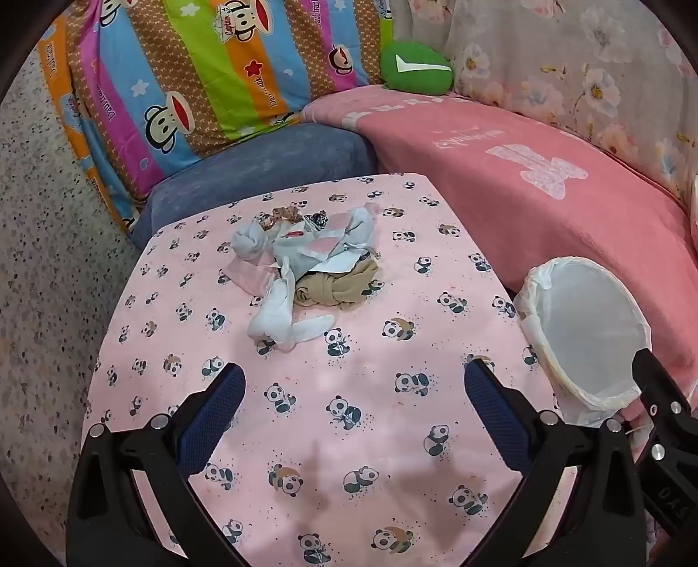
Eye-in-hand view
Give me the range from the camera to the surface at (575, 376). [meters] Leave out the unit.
0.37

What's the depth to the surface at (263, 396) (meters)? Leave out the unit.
0.26

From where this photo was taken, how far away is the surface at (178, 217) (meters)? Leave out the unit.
0.56

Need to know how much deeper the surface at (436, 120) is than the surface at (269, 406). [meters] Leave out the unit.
0.42

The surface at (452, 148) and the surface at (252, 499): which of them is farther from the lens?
surface at (452, 148)

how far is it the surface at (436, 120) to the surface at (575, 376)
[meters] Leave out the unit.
0.76

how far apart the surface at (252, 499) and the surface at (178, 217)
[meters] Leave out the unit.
0.64

